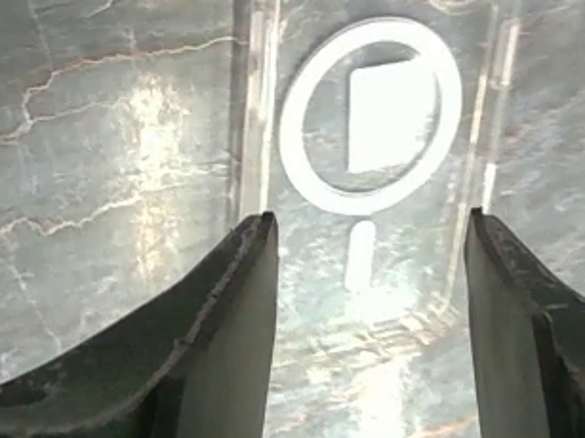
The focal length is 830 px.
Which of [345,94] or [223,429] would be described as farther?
[345,94]

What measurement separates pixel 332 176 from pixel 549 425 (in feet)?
0.503

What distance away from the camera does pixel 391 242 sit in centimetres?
24.4

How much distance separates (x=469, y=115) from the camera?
237 millimetres

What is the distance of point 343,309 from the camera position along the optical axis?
0.810ft

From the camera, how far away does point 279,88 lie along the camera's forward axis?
0.676 feet

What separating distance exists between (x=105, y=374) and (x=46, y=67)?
112 millimetres

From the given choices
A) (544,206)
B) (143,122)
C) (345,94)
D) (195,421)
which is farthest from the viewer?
(544,206)

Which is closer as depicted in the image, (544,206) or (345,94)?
(345,94)

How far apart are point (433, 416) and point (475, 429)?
0.079 feet

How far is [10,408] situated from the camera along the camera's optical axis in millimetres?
72

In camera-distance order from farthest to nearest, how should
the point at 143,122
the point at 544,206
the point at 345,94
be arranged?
the point at 544,206 > the point at 345,94 > the point at 143,122

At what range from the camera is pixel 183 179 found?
0.674 feet

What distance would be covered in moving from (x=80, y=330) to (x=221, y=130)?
0.060m

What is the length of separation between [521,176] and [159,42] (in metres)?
0.127

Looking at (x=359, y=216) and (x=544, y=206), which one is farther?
(x=544, y=206)

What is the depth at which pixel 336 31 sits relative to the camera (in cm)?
20.6

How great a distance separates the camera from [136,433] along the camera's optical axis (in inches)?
2.53

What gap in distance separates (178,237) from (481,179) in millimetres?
96

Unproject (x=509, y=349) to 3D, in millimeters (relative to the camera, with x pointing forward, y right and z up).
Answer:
(98, 26, -15)

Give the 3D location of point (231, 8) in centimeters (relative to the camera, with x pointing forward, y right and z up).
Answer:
(19.1, -1.4, 4.9)

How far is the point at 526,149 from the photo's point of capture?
253 millimetres

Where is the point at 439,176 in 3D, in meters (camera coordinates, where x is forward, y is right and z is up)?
(0.242, 0.044, 0.013)
